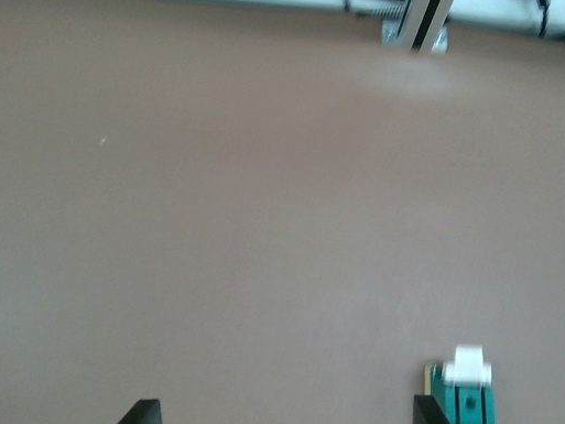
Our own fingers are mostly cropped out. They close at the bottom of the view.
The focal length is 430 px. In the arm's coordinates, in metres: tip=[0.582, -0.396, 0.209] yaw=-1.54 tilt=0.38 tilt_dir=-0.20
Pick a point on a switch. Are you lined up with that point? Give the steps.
Switch: pixel (470, 399)
Spot straight below the gripper: (283, 386)
Error right in the image ≈ 0.148 m
Error up in the image ≈ -0.011 m
Image right, in the arm's axes = (cos(yaw), sin(yaw)) = (cos(-1.54), sin(-1.54)) = (0.031, -1.000)
Image up, in the arm's axes = (-sin(yaw), cos(yaw)) = (1.000, 0.031)
Move = error right × image right + error up × image up = 0.148 × (0.031, -1.000) + (-0.011) × (1.000, 0.031) = (-0.006, -0.148) m
Goal = tip + move = (0.582, -0.396) + (-0.006, -0.148) = (0.576, -0.544) m
Distance to move = √((-0.006)² + (-0.148)²) = 0.148 m
Lined up (within 0.02 m)? 0.148 ≥ 0.02, so no
